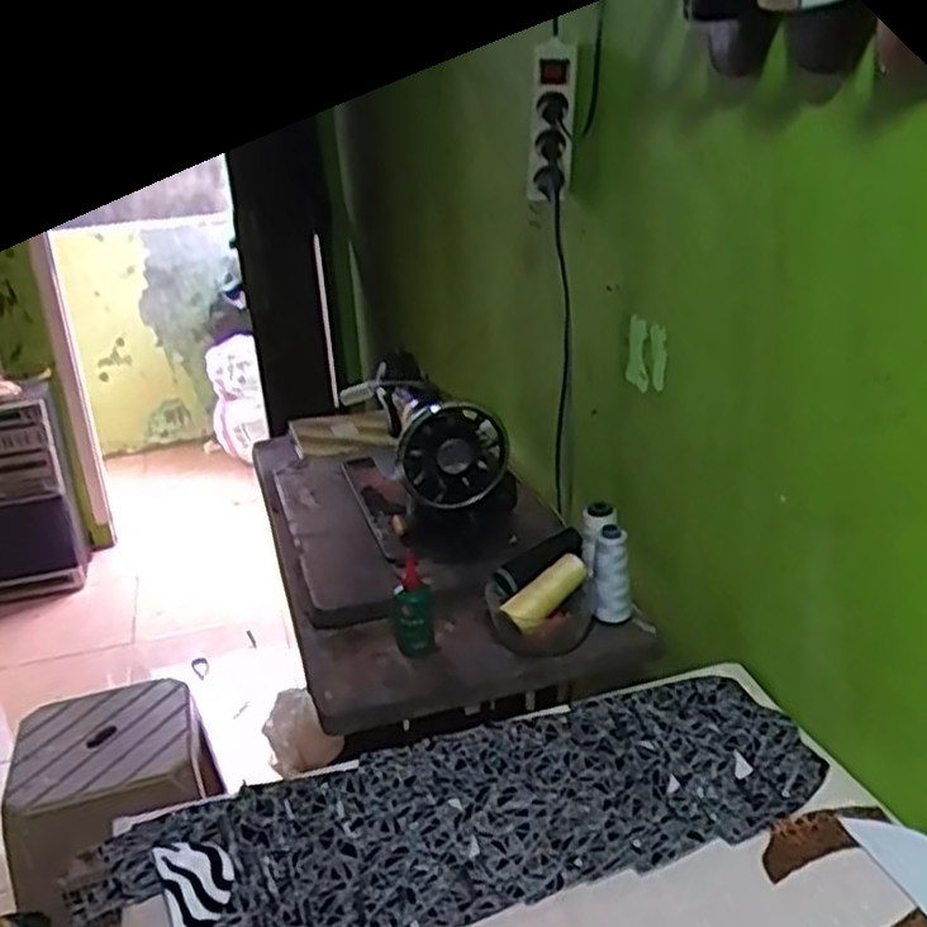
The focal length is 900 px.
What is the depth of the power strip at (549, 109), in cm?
112.1
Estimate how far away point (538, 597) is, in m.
0.984
